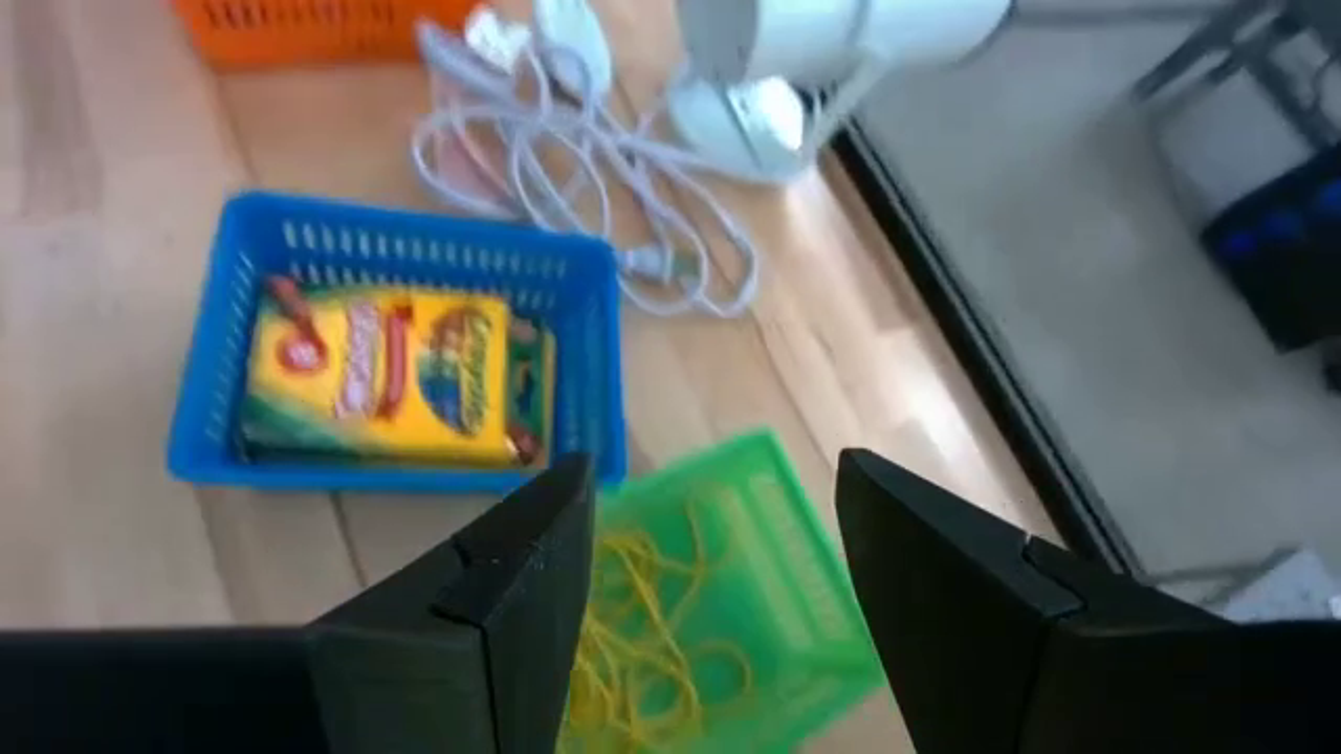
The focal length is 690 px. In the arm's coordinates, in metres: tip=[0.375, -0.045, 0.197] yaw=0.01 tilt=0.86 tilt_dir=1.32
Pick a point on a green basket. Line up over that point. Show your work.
Green basket: at (776, 604)
Spot straight below the gripper: (551, 630)
Error right in the picture ~ 0.102 m
Error up in the picture ~ 0.015 m
Picture right, in the arm's axes = (cos(yaw), sin(yaw)) = (cos(0.01), sin(0.01)) = (1.000, 0.010)
Picture up, in the arm's axes = (-sin(yaw), cos(yaw)) = (-0.010, 1.000)
Move = error right * picture right + error up * picture up = 0.102 * (1.000, 0.010) + 0.015 * (-0.010, 1.000) = (0.102, 0.016) m
Goal = tip + move = (0.375, -0.045) + (0.102, 0.016) = (0.477, -0.029) m
Length of the move = sqrt(0.102**2 + 0.016**2) = 0.103 m
Lined up to begin with (within 0.02 m)? 0.103 >= 0.02, so no
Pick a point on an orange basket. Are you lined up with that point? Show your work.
Orange basket: at (254, 32)
Spot straight below the gripper: (551, 630)
Error right in the picture ~ -0.168 m
Error up in the picture ~ 0.258 m
Picture right, in the arm's axes = (cos(yaw), sin(yaw)) = (cos(0.01), sin(0.01)) = (1.000, 0.010)
Picture up, in the arm's axes = (-sin(yaw), cos(yaw)) = (-0.010, 1.000)
Move = error right * picture right + error up * picture up = -0.168 * (1.000, 0.010) + 0.258 * (-0.010, 1.000) = (-0.171, 0.256) m
Goal = tip + move = (0.375, -0.045) + (-0.171, 0.256) = (0.204, 0.211) m
Length of the move = sqrt((-0.171)**2 + 0.256**2) = 0.308 m
Lined up (within 0.02 m)? 0.308 >= 0.02, so no
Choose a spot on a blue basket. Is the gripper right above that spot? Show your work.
Blue basket: at (309, 239)
Spot straight below the gripper: (551, 630)
Error right in the picture ~ -0.118 m
Error up in the picture ~ 0.140 m
Picture right, in the arm's axes = (cos(yaw), sin(yaw)) = (cos(0.01), sin(0.01)) = (1.000, 0.010)
Picture up, in the arm's axes = (-sin(yaw), cos(yaw)) = (-0.010, 1.000)
Move = error right * picture right + error up * picture up = -0.118 * (1.000, 0.010) + 0.140 * (-0.010, 1.000) = (-0.119, 0.139) m
Goal = tip + move = (0.375, -0.045) + (-0.119, 0.139) = (0.256, 0.094) m
Length of the move = sqrt((-0.119)**2 + 0.139**2) = 0.183 m
Lined up (within 0.02 m)? 0.183 >= 0.02, so no
